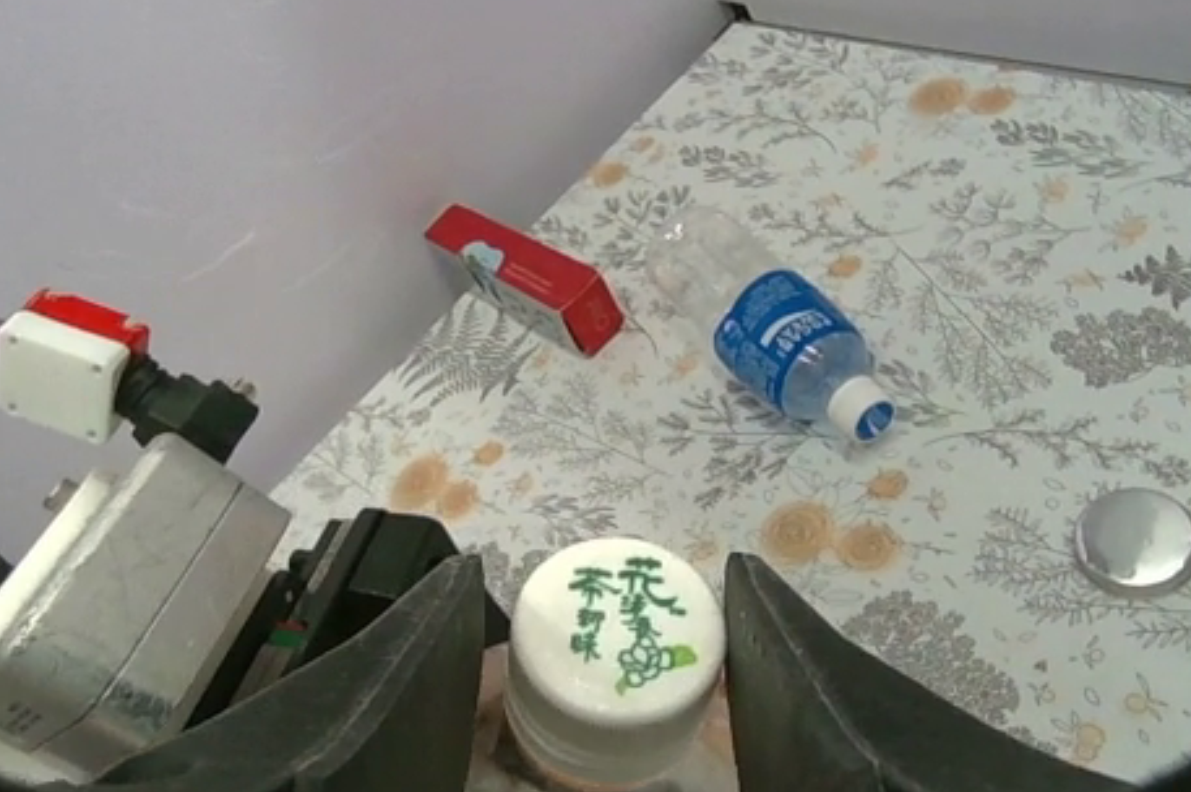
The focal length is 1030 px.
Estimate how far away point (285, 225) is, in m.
0.74
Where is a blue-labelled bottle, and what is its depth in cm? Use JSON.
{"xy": [770, 321], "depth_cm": 57.2}
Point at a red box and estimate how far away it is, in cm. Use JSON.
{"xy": [543, 287], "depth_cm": 69.9}
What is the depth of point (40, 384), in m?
0.16
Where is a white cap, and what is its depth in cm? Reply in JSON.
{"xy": [618, 626], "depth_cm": 13.8}
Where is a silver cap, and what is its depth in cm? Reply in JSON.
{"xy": [1134, 535], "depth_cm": 46.7}
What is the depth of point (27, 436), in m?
0.68
